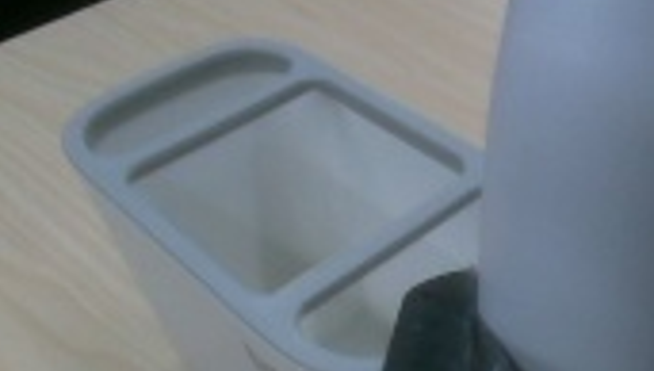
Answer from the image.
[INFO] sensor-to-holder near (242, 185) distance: 11.3 inches
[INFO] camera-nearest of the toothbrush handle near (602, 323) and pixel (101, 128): the toothbrush handle near (602, 323)
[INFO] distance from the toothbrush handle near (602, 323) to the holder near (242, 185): 8.5 inches
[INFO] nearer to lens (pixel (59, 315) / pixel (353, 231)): pixel (353, 231)
